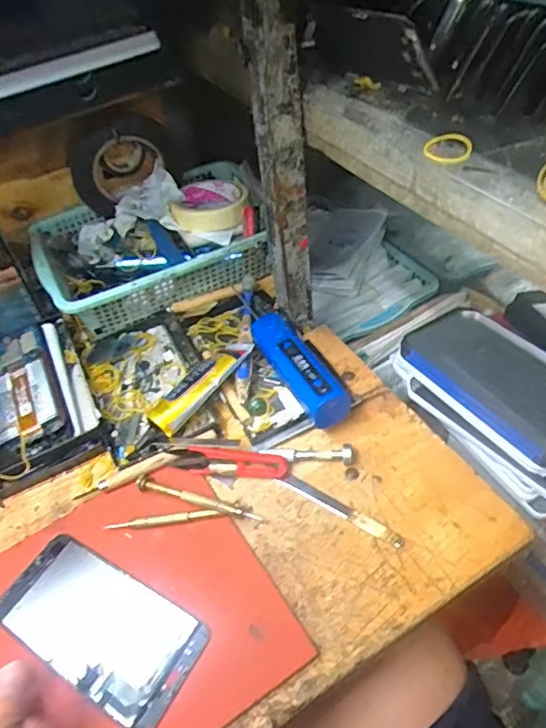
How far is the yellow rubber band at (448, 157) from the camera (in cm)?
32.6
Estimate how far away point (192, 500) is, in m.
0.426
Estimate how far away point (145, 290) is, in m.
0.582
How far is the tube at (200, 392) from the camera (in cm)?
49.8
